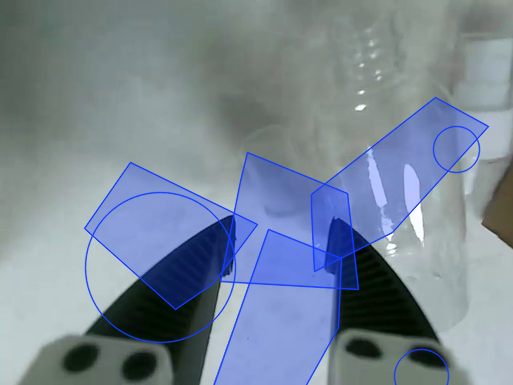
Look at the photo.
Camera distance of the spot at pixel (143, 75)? 12.0 centimeters.
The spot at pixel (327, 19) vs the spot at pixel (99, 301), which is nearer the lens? The spot at pixel (327, 19).
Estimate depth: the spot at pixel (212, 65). 12.3 centimeters.
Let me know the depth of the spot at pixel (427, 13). 13.2 centimeters.
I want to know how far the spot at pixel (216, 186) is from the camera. 14.4 centimeters.
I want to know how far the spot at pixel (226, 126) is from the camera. 13.4 centimeters.
